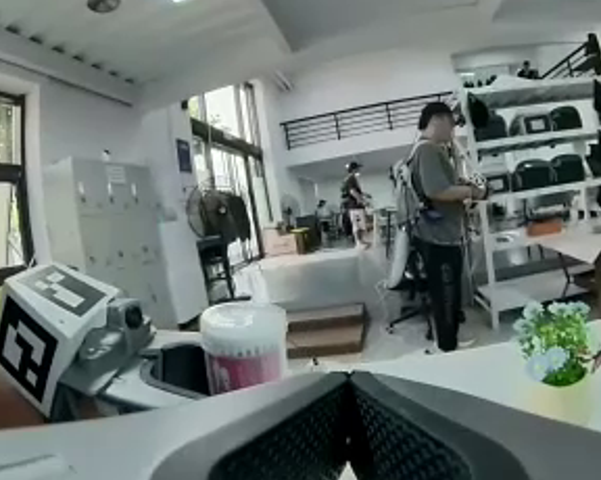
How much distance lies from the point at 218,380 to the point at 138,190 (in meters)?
3.03

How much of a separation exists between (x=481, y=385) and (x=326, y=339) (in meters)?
2.08

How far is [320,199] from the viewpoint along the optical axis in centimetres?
509.1

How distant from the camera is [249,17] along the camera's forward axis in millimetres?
2366

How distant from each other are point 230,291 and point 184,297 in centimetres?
81.5

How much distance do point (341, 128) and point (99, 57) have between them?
10.752 ft

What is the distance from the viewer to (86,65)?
2.55 m

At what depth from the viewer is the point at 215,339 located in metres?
0.18

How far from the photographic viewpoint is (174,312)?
3.02 meters

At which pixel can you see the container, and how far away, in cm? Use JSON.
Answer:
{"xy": [243, 345], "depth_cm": 18.1}

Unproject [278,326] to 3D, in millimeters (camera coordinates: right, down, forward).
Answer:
(-14, 53, 193)

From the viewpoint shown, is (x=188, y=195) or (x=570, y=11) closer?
(x=570, y=11)

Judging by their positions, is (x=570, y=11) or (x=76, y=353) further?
(x=570, y=11)

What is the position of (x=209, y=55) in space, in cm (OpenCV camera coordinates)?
(-97.8, -184.4, 289.7)

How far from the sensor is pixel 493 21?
86.09 inches

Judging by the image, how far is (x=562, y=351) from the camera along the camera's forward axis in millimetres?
319

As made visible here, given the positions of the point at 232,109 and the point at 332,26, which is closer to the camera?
the point at 332,26

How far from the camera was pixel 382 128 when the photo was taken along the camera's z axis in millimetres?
4411
